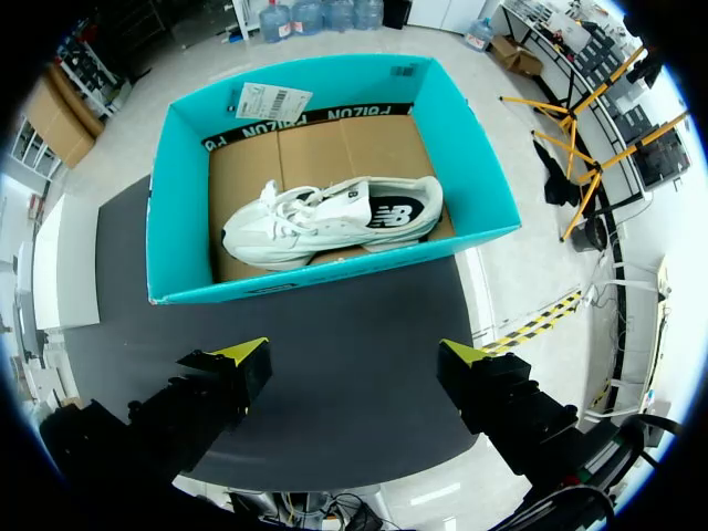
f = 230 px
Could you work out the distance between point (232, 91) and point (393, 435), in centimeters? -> About 59.0 cm.
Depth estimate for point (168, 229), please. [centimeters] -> About 21.7 cm.
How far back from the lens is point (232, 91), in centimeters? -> About 23.5 cm.
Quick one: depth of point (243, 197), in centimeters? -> About 34.1 cm.
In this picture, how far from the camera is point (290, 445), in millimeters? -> About 295 mm.
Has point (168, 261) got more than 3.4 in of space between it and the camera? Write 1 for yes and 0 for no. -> 1
